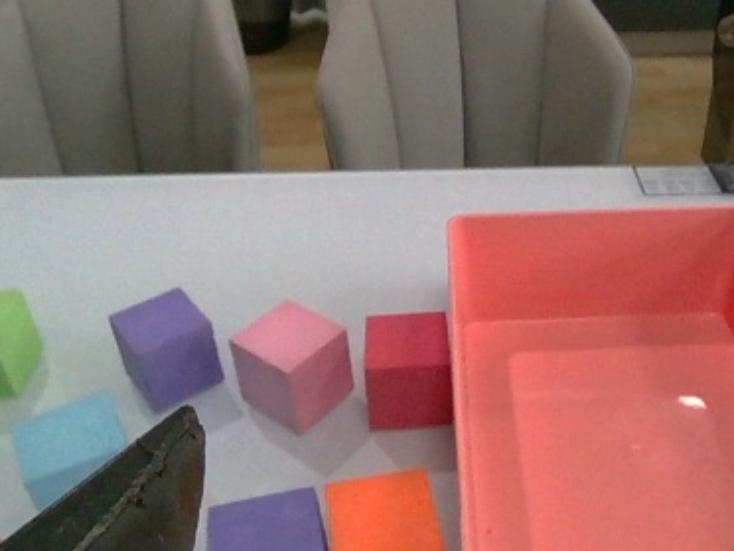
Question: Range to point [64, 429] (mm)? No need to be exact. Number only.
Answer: 525

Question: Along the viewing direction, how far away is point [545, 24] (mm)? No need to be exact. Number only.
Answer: 1171

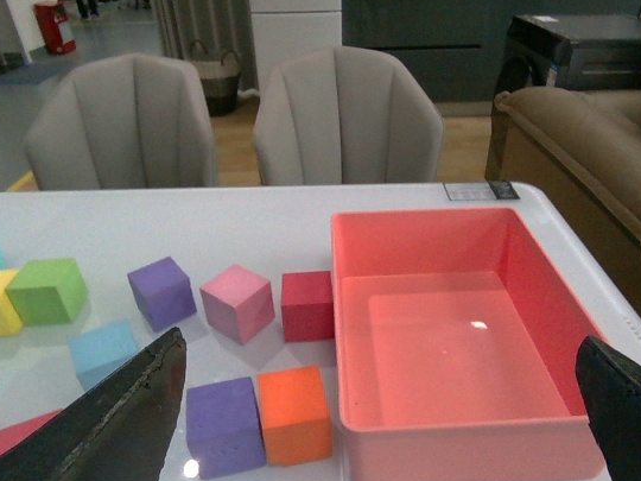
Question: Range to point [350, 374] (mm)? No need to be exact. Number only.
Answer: 527

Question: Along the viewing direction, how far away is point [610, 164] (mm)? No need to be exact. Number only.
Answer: 1123

